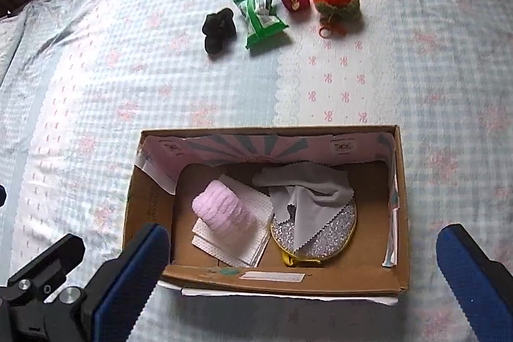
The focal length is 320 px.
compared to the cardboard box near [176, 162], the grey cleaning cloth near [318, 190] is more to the right in this shot.
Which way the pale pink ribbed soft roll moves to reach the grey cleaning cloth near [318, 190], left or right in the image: right.
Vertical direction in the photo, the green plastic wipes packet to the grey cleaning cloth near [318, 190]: down.
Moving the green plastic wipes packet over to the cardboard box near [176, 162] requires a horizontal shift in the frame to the left.
